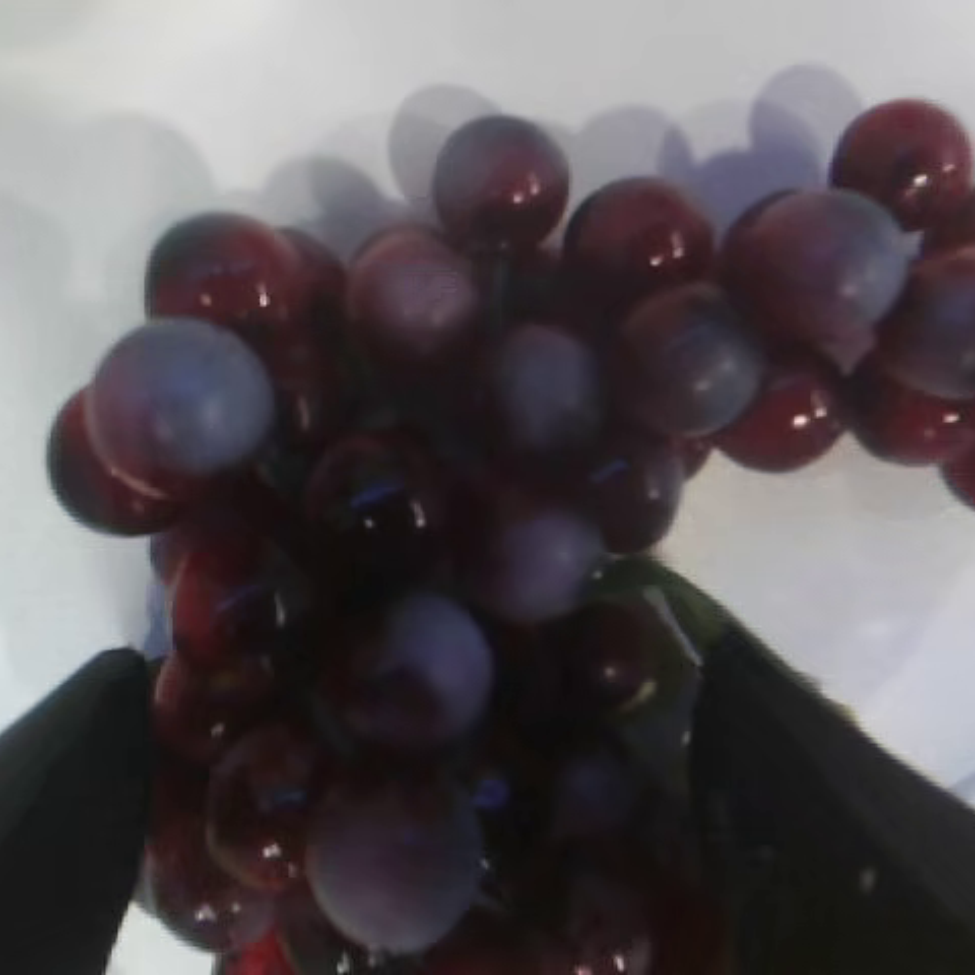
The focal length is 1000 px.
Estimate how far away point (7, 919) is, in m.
0.081
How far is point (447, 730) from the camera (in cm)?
10.2
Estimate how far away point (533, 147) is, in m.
0.128
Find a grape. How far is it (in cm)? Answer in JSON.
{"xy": [902, 153], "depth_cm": 13.3}
